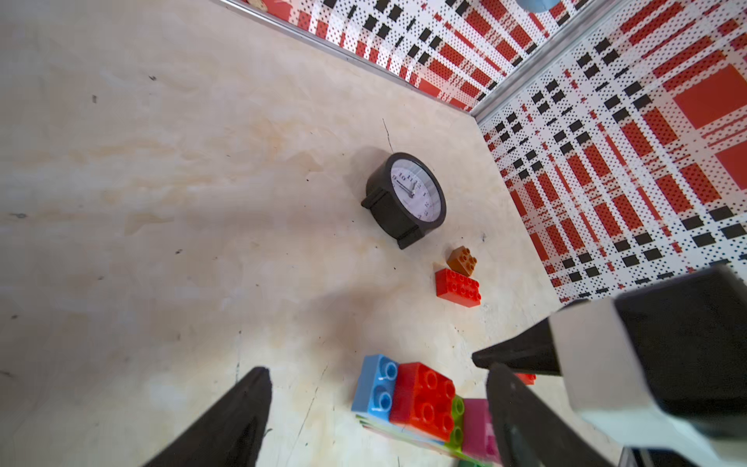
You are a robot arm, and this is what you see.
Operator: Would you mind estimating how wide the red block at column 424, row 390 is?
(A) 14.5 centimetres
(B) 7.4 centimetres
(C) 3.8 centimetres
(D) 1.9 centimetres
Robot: (C) 3.8 centimetres
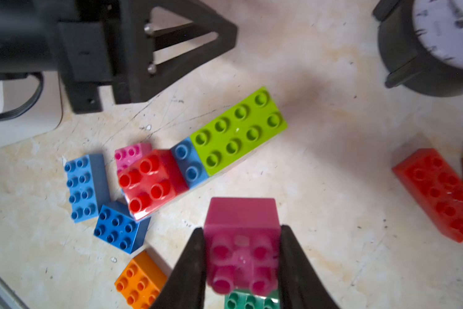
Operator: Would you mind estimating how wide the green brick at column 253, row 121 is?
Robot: 3.0 centimetres
